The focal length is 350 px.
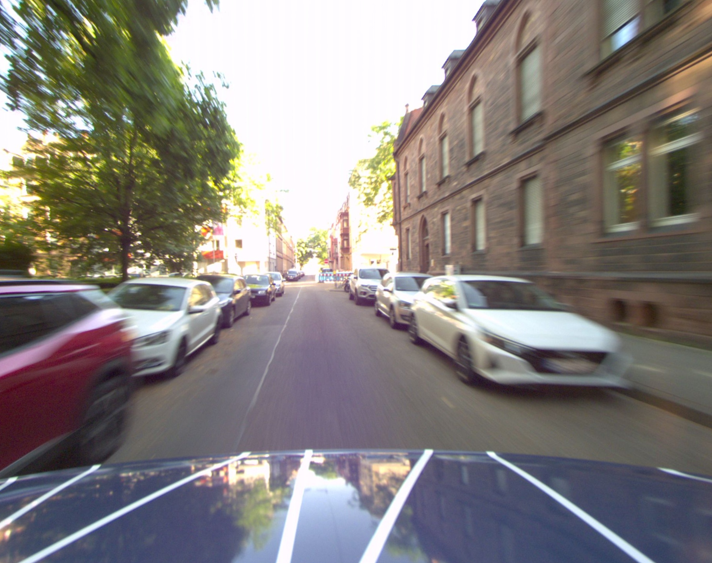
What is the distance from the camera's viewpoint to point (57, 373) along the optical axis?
7.43 feet

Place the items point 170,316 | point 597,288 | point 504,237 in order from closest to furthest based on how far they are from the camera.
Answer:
point 170,316 < point 597,288 < point 504,237

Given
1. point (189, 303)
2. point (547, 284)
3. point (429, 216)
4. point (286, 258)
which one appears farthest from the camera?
point (286, 258)

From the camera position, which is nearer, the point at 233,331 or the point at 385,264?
the point at 233,331

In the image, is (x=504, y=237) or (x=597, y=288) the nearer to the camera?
(x=597, y=288)

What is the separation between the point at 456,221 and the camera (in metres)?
16.1

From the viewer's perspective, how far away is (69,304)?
111 inches

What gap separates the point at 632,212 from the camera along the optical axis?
831 cm

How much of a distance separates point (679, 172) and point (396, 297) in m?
7.39

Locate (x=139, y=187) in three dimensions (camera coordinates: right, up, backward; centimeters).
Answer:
(-1005, 432, -1502)

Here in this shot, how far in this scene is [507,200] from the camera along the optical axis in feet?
39.7

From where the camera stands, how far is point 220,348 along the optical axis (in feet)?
25.2

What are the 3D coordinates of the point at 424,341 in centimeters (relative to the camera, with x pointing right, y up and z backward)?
(118, -108, -670)

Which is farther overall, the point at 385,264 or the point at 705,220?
the point at 385,264

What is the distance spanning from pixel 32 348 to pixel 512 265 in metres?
12.1

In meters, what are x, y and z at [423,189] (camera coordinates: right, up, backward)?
(3.71, 5.29, -20.91)

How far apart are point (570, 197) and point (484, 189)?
183 inches

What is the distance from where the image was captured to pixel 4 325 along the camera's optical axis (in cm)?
205

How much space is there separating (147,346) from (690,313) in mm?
8350

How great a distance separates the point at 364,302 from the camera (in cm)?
1478

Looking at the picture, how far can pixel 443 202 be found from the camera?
1736cm

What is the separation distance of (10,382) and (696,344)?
8.61 metres

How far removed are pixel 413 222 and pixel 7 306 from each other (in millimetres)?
21466
